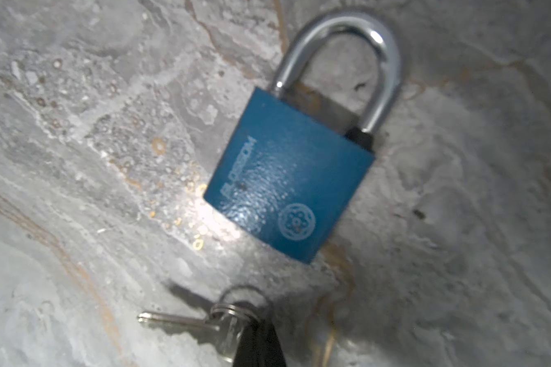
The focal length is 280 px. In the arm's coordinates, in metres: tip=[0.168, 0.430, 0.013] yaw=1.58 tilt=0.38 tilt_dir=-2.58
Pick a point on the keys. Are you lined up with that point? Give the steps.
Keys: pixel (202, 326)
Spot straight below the gripper: (258, 329)
Gap right in the picture ≈ -0.021 m
Gap up in the picture ≈ -0.002 m
Picture right, in the arm's axes = (cos(yaw), sin(yaw)) = (cos(1.58), sin(1.58)) = (-0.009, 1.000)
Picture up, in the arm's axes = (-sin(yaw), cos(yaw)) = (-1.000, -0.009)
Move = gap right × picture right + gap up × picture up = -0.021 × (-0.009, 1.000) + (-0.002) × (-1.000, -0.009) = (0.002, -0.021) m
Goal = tip + move = (0.168, 0.430) + (0.002, -0.021) = (0.170, 0.409) m
Length of the move = √(0.002² + (-0.021)²) = 0.021 m
Lined up (within 0.02 m)? 0.021 ≥ 0.02, so no
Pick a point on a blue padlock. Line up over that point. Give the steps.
Blue padlock: pixel (289, 180)
Spot straight below the gripper: (258, 329)
Gap right in the picture ≈ 0.012 m
Gap up in the picture ≈ 0.053 m
Picture right, in the arm's axes = (cos(yaw), sin(yaw)) = (cos(1.58), sin(1.58)) = (-0.009, 1.000)
Picture up, in the arm's axes = (-sin(yaw), cos(yaw)) = (-1.000, -0.009)
Move = gap right × picture right + gap up × picture up = 0.012 × (-0.009, 1.000) + 0.053 × (-1.000, -0.009) = (-0.053, 0.012) m
Goal = tip + move = (0.168, 0.430) + (-0.053, 0.012) = (0.115, 0.442) m
Length of the move = √((-0.053)² + 0.012²) = 0.054 m
Lined up before moving (within 0.02 m)? 0.054 ≥ 0.02, so no
